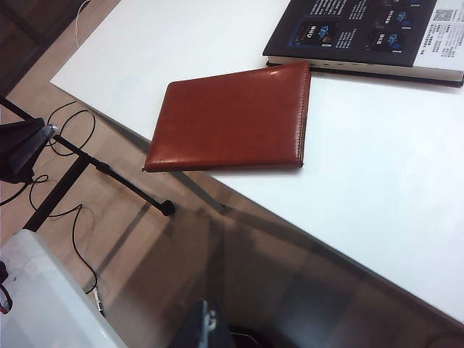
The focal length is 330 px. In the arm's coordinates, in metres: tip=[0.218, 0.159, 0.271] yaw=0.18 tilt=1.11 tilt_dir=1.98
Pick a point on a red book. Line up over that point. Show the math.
Red book: at (233, 119)
Going straight down, the gripper lands at: (340, 342)
Offset right in the picture ~ -0.100 m
Offset up in the picture ~ 0.256 m
Picture right, in the arm's axes = (cos(yaw), sin(yaw)) = (cos(0.18), sin(0.18)) = (0.984, 0.179)
Picture up, in the arm's axes = (-sin(yaw), cos(yaw)) = (-0.179, 0.984)
Move = offset right * picture right + offset up * picture up = -0.100 * (0.984, 0.179) + 0.256 * (-0.179, 0.984) = (-0.144, 0.234) m
Target = tip + move = (0.218, 0.159) + (-0.144, 0.234) = (0.074, 0.393) m
Distance to move = sqrt((-0.144)**2 + 0.234**2) = 0.275 m
Lined up already (within 0.02 m)? 0.275 >= 0.02, so no
